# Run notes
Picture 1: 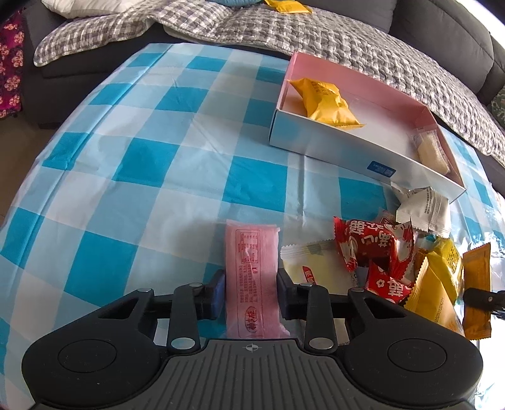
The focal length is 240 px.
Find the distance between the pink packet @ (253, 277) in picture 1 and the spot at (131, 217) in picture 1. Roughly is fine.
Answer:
12 cm
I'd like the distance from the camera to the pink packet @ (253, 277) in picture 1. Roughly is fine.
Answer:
14 cm
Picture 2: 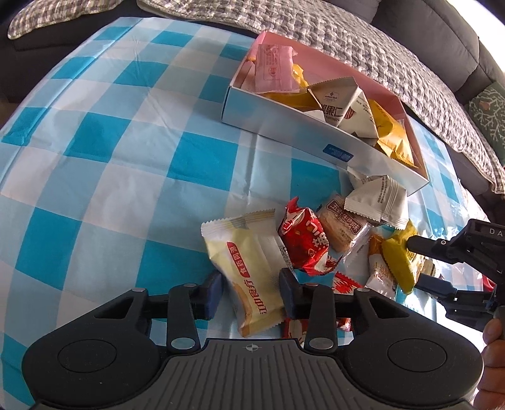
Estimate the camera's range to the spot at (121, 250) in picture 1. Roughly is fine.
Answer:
16 cm
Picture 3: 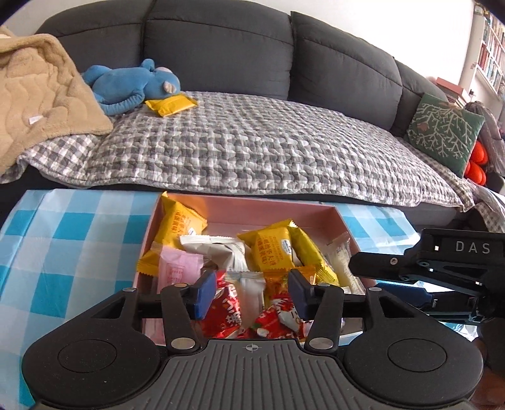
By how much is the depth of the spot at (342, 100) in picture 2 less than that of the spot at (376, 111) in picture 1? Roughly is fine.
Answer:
12 cm
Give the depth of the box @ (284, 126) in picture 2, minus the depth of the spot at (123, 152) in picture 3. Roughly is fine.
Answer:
-14 cm
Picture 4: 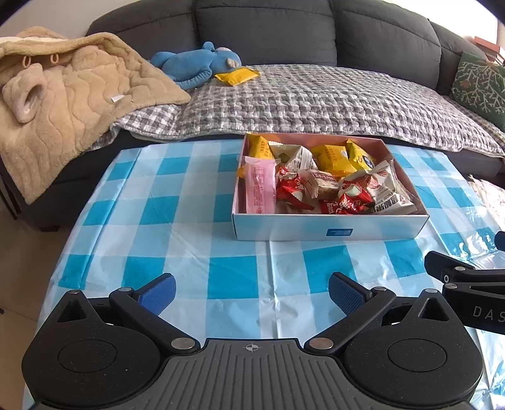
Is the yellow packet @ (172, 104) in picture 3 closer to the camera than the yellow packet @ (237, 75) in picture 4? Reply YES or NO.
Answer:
YES
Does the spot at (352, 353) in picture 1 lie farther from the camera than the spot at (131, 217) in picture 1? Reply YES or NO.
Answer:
NO
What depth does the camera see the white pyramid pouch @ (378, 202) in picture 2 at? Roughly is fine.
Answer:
19 cm
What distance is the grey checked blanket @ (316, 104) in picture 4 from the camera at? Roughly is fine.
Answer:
46 cm
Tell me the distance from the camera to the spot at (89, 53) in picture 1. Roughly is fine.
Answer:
37 cm
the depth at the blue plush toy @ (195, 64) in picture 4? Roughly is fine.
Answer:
61 cm
